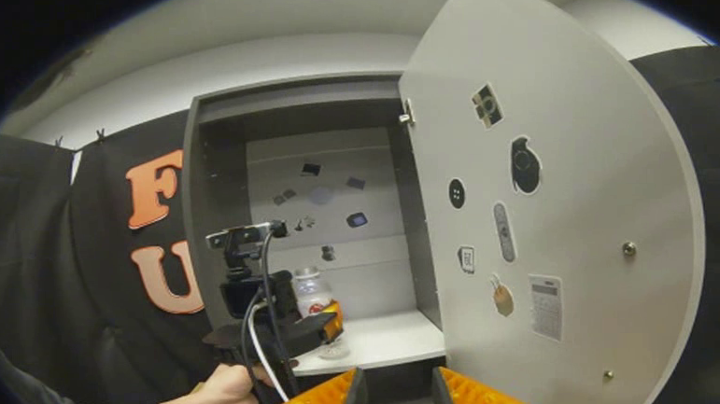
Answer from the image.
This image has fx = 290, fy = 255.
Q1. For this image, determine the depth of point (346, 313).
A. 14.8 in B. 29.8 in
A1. B. 29.8 in

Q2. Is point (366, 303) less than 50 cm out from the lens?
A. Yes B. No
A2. B. No

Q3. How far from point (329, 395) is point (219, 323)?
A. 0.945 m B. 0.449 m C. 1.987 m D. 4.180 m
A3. B. 0.449 m

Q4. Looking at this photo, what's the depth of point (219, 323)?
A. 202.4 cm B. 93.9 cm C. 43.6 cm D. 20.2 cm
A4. C. 43.6 cm

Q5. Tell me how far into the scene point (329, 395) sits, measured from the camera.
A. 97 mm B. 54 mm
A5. A. 97 mm

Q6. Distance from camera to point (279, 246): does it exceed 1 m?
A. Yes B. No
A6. B. No

